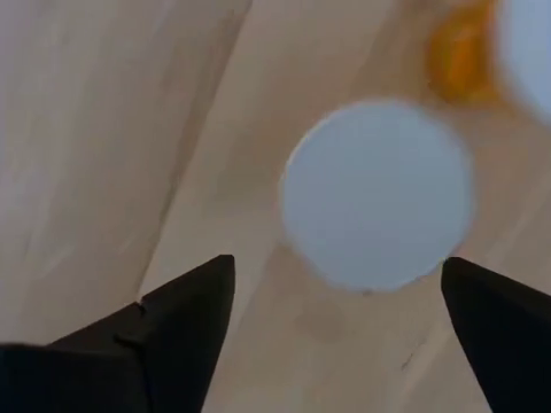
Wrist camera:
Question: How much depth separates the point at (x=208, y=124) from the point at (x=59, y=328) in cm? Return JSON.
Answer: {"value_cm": 2.9}

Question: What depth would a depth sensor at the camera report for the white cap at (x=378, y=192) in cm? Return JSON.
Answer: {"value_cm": 8.9}

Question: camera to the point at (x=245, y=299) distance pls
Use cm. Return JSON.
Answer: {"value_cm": 17.3}

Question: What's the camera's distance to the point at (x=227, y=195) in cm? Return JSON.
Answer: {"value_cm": 15.9}

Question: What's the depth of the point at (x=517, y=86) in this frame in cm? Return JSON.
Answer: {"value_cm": 8.1}

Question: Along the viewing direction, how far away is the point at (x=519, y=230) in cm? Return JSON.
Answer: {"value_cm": 15.9}

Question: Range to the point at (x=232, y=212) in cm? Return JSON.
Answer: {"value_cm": 16.1}

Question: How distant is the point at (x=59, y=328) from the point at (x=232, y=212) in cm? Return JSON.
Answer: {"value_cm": 10.0}

